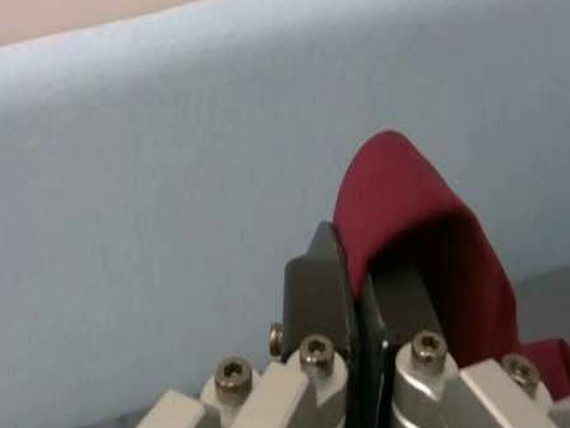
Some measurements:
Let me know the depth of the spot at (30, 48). 50 cm.
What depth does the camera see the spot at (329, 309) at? 10 cm.
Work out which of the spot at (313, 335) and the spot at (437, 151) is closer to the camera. The spot at (313, 335).
